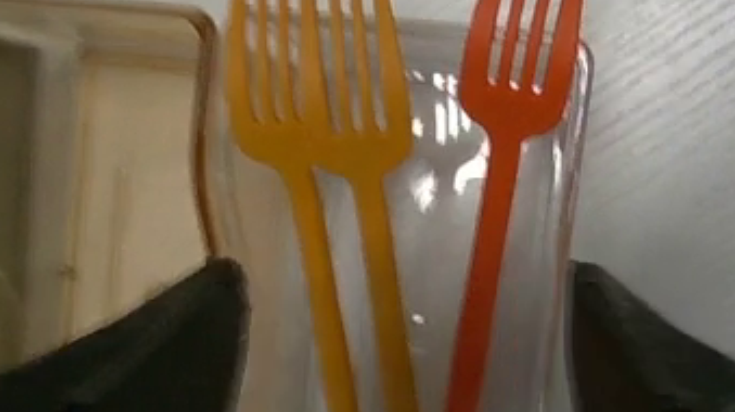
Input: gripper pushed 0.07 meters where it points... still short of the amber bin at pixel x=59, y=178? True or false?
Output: true
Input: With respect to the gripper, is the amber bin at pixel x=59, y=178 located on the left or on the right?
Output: Left for the amber bin at pixel x=59, y=178.
